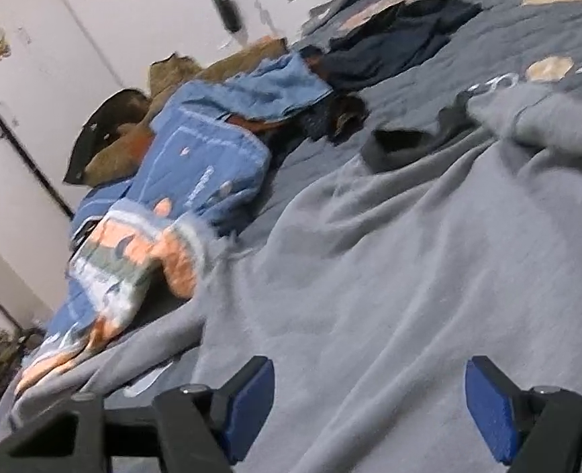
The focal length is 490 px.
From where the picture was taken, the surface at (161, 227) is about 765 millimeters away.
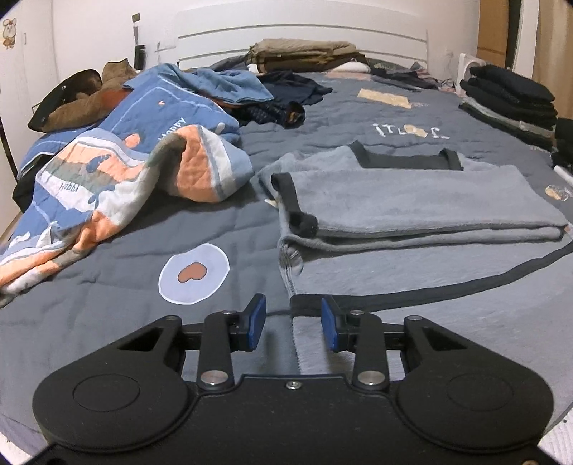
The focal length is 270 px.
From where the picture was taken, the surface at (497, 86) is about 610 millimeters away.
